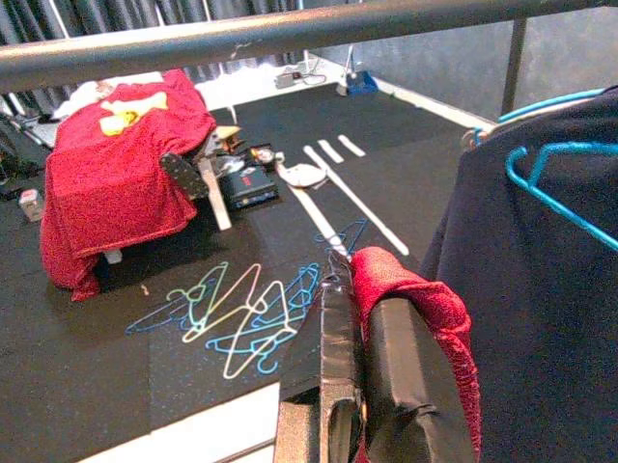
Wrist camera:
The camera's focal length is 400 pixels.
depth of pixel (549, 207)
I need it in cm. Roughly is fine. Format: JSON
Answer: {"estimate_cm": 34}
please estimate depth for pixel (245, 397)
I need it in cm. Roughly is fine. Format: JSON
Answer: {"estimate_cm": 100}
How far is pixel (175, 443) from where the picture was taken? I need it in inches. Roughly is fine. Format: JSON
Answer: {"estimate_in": 37}
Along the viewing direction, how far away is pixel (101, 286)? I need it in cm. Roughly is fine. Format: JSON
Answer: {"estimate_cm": 141}
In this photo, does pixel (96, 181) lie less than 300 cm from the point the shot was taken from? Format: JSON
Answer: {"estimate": true}
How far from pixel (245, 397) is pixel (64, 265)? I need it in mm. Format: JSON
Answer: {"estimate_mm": 801}
